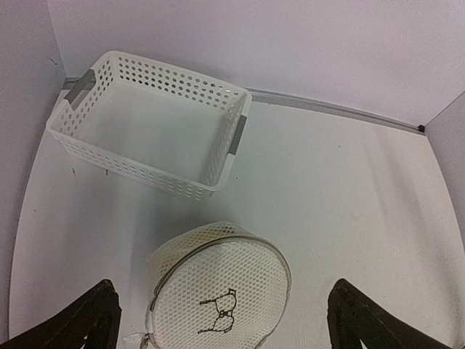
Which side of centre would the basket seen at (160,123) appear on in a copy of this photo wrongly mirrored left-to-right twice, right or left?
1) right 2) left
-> 2) left
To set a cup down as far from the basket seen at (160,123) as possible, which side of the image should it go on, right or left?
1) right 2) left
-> 1) right
